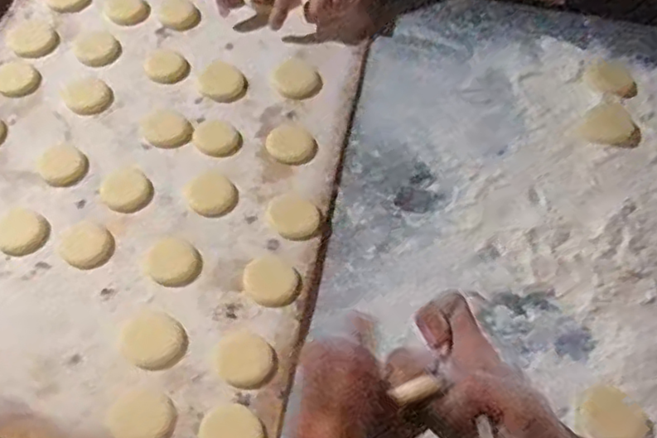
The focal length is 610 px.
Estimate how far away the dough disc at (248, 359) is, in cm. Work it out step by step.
Opposite edges: (214, 360), (276, 360)
True size ≈ 5.2 cm
Apparent size = 276 − 214 = 62 px
Distance = focal length × true size ÷ apparent size = 610 × 5.2 ÷ 62 = 51.2 cm
